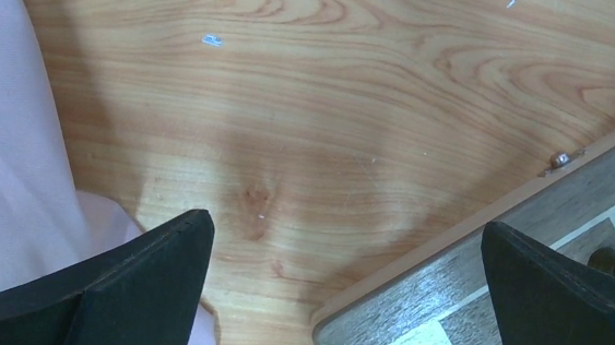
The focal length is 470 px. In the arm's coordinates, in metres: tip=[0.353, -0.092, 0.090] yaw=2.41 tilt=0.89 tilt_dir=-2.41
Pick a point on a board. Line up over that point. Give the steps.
Board: at (407, 333)
Where the gripper would land: (326, 209)
Offset right in the picture: about 0.035 m
Offset up in the picture: about -0.052 m
Picture right, in the arm's axes = (cos(yaw), sin(yaw)) = (cos(2.41), sin(2.41)) = (-0.744, 0.668)
Picture up, in the arm's axes = (-sin(yaw), cos(yaw)) = (-0.668, -0.744)
Move = offset right * picture right + offset up * picture up = 0.035 * (-0.744, 0.668) + (-0.052) * (-0.668, -0.744) = (0.009, 0.062) m
Target = tip + move = (0.353, -0.092) + (0.009, 0.062) = (0.362, -0.030) m
Distance to move = sqrt(0.009^2 + 0.062^2) = 0.063 m
Lined up to begin with (within 0.02 m)? 0.063 >= 0.02, so no
